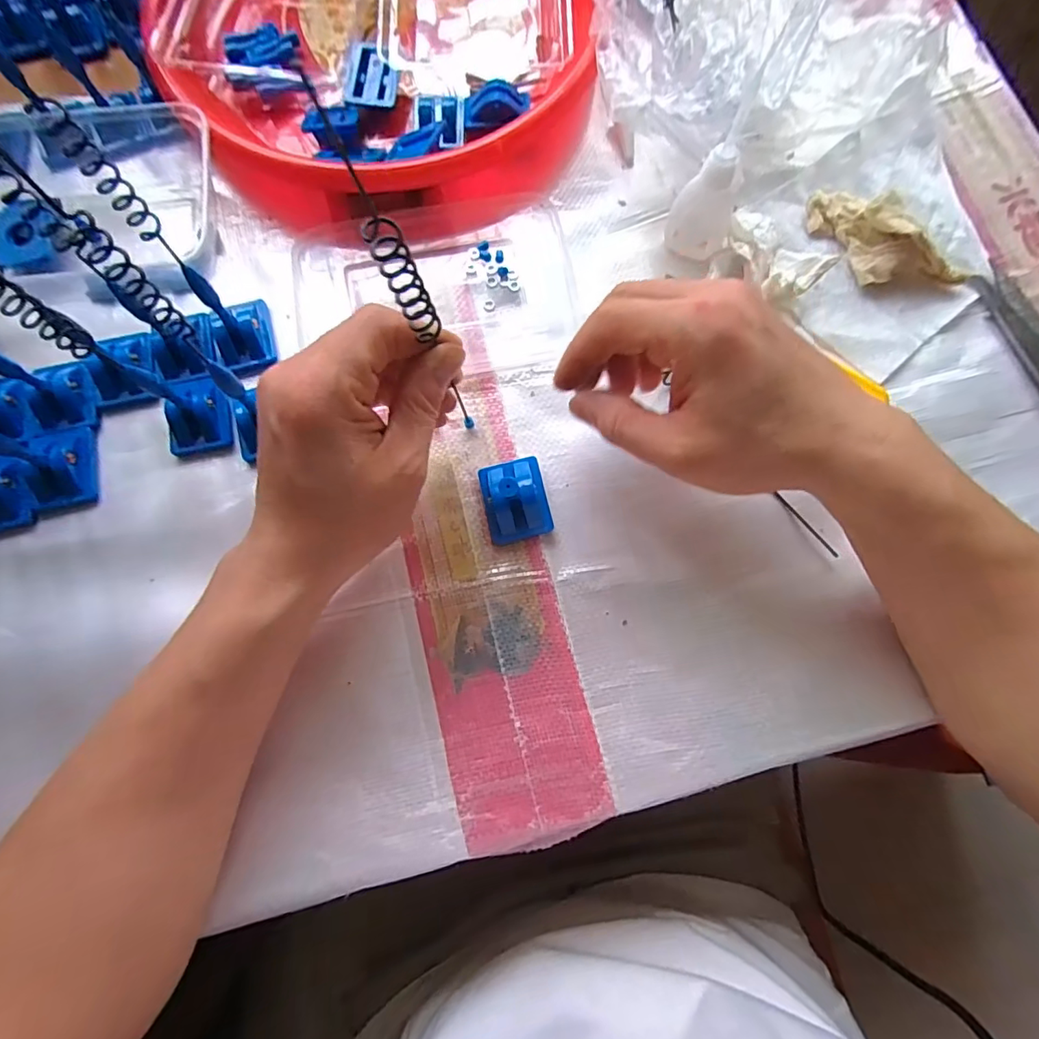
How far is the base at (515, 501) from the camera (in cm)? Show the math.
Edges: (504, 462), (524, 539)
Actual size ≈ 4.4 cm
Size in pixels = sqrt((524 - 504)^2 + (539 - 462)^2) = 80 px
Focal length ≈ 520 px
Depth = focal length * actual size / size in pixels = 520 * 4.4 / 80 = 28.6 cm
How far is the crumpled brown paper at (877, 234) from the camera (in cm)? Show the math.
Edges: (807, 202), (968, 278)
Actual size ≈ 10.6 cm
Size in pixels = sqrt((968 - 807)^2 + (278 - 202)^2) = 178 px
Depth = focal length * actual size / size in pixels = 520 * 10.6 / 178 = 31.0 cm
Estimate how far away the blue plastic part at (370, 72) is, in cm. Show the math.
Edges: (370, 42), (370, 108)
Actual size ≈ 4.3 cm
Size in pixels = 108 - 42 = 66 px
Depth = focal length * actual size / size in pixels = 520 * 4.3 / 66 = 33.9 cm
